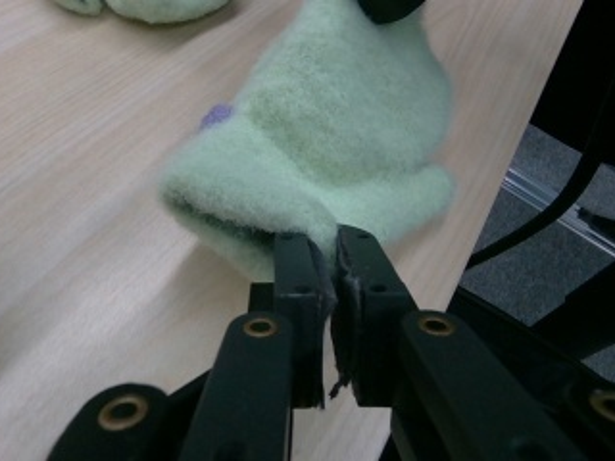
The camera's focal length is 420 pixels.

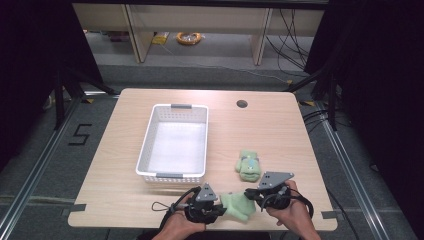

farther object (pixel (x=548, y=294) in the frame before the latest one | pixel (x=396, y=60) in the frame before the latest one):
pixel (x=548, y=294) in the frame before the latest one
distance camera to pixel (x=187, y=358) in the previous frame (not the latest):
11.9 cm
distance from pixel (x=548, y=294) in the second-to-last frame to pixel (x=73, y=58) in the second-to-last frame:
115.8 cm
